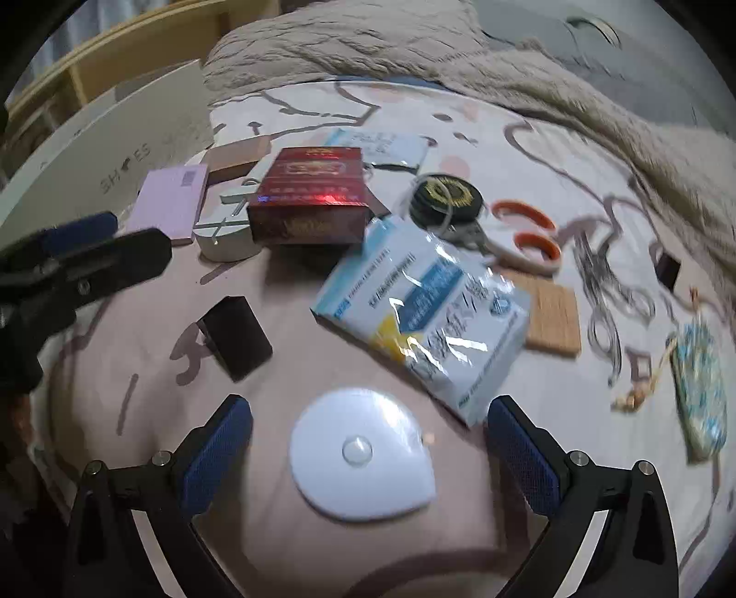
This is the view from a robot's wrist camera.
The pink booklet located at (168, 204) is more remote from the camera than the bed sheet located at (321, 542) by 91mm.
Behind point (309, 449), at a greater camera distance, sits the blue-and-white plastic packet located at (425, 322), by 26mm.
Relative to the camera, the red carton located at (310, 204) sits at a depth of 117mm.
